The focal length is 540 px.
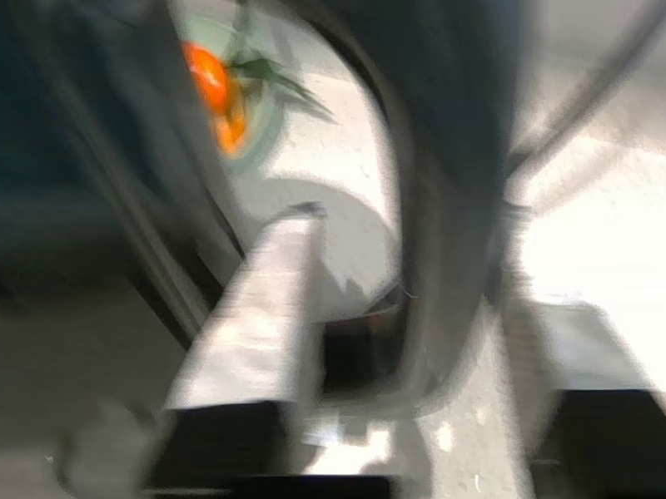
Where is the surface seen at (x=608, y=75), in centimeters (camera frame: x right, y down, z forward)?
(17.0, -10.8, 32.6)

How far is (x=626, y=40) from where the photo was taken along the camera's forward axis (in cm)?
30.7

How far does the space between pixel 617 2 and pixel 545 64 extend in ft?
0.175

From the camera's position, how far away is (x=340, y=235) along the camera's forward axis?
0.343 metres

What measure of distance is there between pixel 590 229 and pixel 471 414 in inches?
5.75

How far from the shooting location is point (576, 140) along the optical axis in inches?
14.12

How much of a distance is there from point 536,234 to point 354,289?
0.120m

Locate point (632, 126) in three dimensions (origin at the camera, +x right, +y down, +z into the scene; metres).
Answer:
(0.194, -0.080, 0.341)

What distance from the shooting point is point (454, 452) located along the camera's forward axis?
0.861 ft

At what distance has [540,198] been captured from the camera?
349mm

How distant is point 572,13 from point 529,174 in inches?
4.00

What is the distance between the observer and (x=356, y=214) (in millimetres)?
351

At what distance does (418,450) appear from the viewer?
0.265m

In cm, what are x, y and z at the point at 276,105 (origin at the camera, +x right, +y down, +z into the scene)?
(-4.0, -10.4, 39.0)

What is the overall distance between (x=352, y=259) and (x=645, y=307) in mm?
171

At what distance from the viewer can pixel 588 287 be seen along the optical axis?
310 mm

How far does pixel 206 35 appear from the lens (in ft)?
1.267
